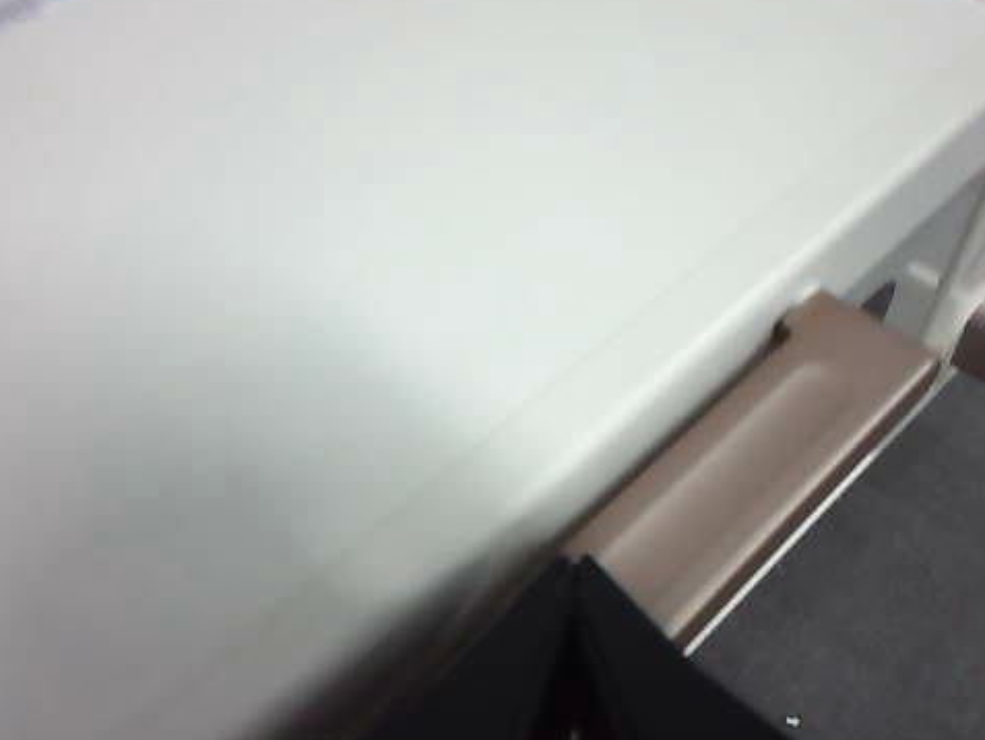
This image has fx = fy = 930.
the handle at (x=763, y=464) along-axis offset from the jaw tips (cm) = 4
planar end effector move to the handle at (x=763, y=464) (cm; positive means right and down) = 3, 0
